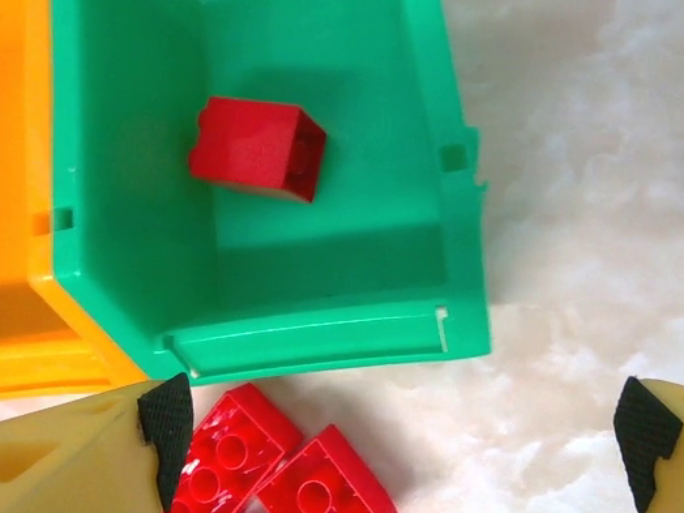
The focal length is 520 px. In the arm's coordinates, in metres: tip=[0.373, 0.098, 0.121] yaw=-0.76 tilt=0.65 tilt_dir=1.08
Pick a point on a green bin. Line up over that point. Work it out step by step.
Green bin: pixel (307, 343)
Where the gripper would land: (447, 359)
Offset right in the picture ≈ -0.046 m
Offset up in the picture ≈ 0.005 m
Picture right, in the arm's axes = (cos(yaw), sin(yaw)) = (cos(-0.76), sin(-0.76)) = (0.725, -0.689)
Picture up, in the arm's axes = (-sin(yaw), cos(yaw)) = (0.689, 0.725)
Move = offset right × picture right + offset up × picture up = -0.046 × (0.725, -0.689) + 0.005 × (0.689, 0.725) = (-0.030, 0.035) m
New position = tip + move = (0.373, 0.098) + (-0.030, 0.035) = (0.343, 0.133) m
Length of the move = √((-0.030)² + 0.035²) = 0.046 m
Lined up already (within 0.02 m)? 0.046 ≥ 0.02, so no
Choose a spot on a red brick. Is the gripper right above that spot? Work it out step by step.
Red brick: pixel (257, 148)
Where the gripper would land: (447, 359)
Offset right in the picture ≈ -0.067 m
Offset up in the picture ≈ 0.074 m
Picture right, in the arm's axes = (cos(yaw), sin(yaw)) = (cos(-0.76), sin(-0.76)) = (0.725, -0.689)
Picture up, in the arm's axes = (-sin(yaw), cos(yaw)) = (0.689, 0.725)
Move = offset right × picture right + offset up × picture up = -0.067 × (0.725, -0.689) + 0.074 × (0.689, 0.725) = (0.002, 0.100) m
New position = tip + move = (0.373, 0.098) + (0.002, 0.100) = (0.375, 0.198) m
Length of the move = √(0.002² + 0.100²) = 0.100 m
Lined up (within 0.02 m)? 0.100 ≥ 0.02, so no
